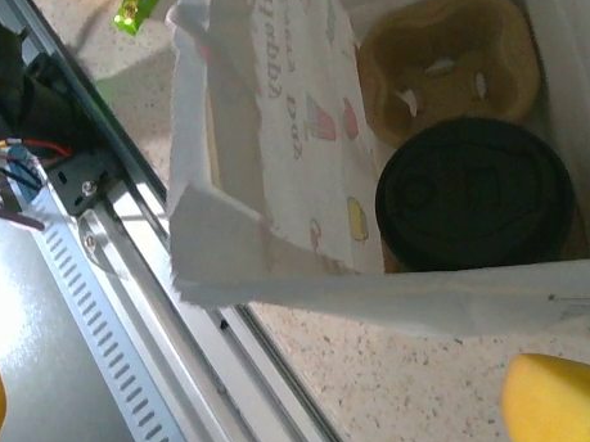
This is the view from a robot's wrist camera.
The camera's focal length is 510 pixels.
> Is the black lid still farther away than 4 inches along the line the tool tip is pointing?
A: No
B: Yes
B
> Which way is the black lid from the fingertips, left or right, and how far?
A: right: 4.1 inches
B: left: 4.1 inches
A
